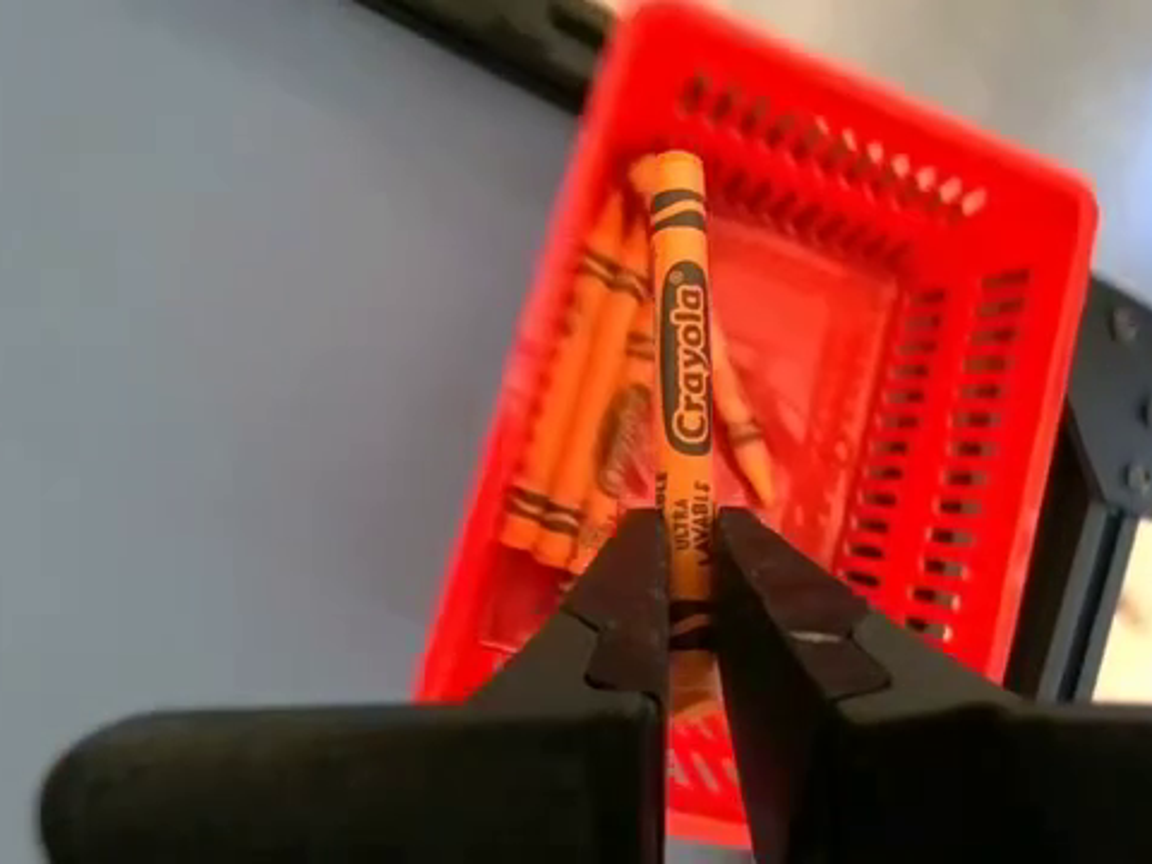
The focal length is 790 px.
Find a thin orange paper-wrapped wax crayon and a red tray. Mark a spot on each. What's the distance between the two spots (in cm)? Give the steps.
Thin orange paper-wrapped wax crayon: at (603, 241), depth ≈ 19.3 cm
Red tray: at (901, 231), depth ≈ 19.9 cm
Offset in the image plane ≈ 7.6 cm
Depth offset = 19.9 - 19.3 = 0.6 cm
Total distance = √(offset in the image plane² + depth offset²) = √(7.6² + 0.6²) = 7.6 cm
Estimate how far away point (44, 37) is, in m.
0.170
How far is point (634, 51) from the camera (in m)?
0.152
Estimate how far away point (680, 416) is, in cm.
10.6
